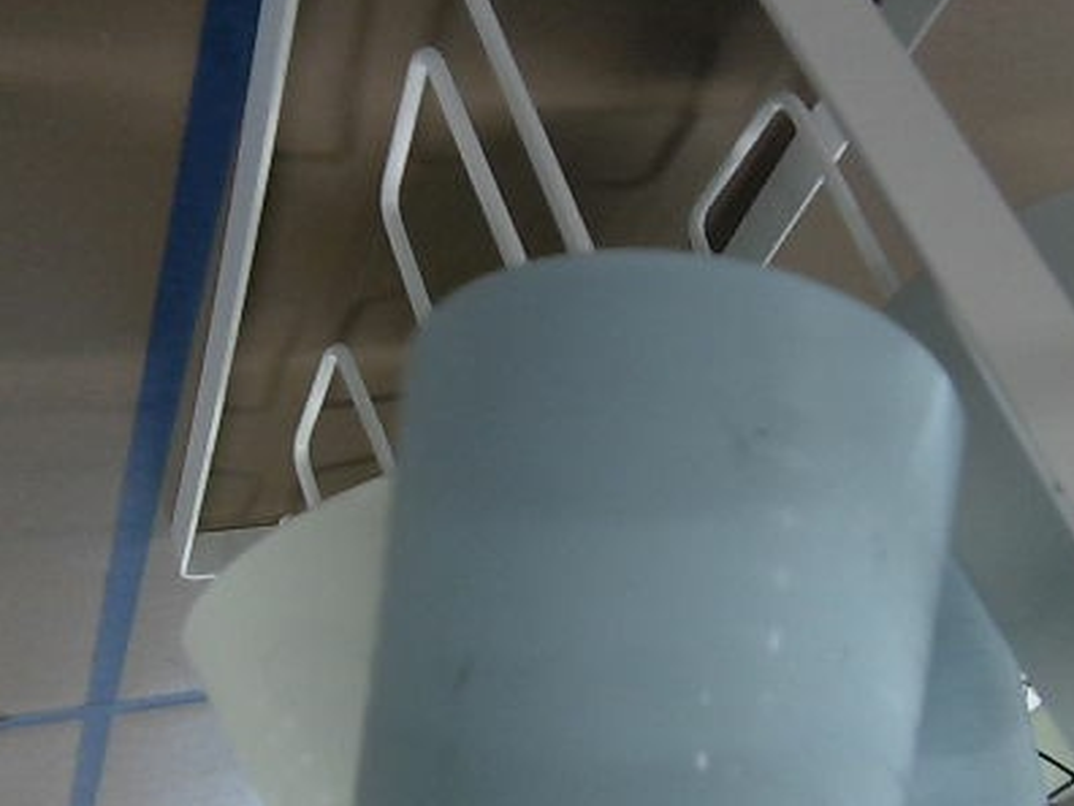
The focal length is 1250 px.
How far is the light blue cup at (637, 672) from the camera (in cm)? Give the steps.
Real size ≈ 6.5 cm
Edges: (381, 633), (918, 715)
Size in pixels = sqrt((918 - 381)^2 + (715 - 633)^2) = 543 px
Distance from the camera = focal length * real size / size in pixels = 1250 * 6.5 / 543 = 15.0 cm
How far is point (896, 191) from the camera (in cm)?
16.4
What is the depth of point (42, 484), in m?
0.31
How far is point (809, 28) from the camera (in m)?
0.18
